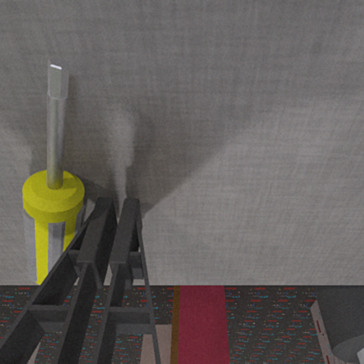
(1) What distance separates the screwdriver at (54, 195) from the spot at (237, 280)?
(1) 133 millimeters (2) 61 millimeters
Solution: (1) 133 millimeters
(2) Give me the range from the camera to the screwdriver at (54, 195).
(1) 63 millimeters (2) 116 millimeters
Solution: (2) 116 millimeters
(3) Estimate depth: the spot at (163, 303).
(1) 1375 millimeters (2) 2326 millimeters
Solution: (2) 2326 millimeters
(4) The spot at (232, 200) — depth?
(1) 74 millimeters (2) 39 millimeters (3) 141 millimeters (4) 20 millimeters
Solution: (3) 141 millimeters
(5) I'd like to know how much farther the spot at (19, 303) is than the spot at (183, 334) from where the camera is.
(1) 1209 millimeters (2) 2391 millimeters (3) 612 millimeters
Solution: (3) 612 millimeters
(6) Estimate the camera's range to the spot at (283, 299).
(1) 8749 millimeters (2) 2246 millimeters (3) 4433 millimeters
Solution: (2) 2246 millimeters
